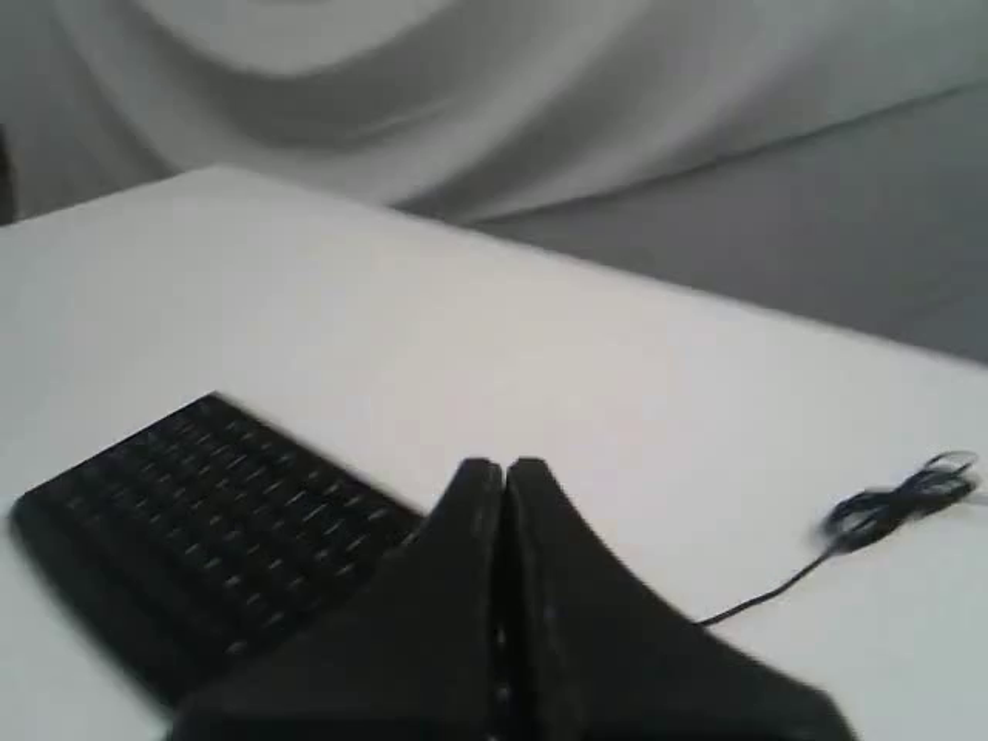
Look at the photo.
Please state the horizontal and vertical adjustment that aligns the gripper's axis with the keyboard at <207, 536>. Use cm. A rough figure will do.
In the tool frame, pointing the fingers straight at the keyboard at <207, 536> calls for a shift of 16 cm to the left and 17 cm down.

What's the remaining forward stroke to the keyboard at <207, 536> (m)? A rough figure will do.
The approach-axis offset between the TCP and the keyboard at <207, 536> is 0.26 m.

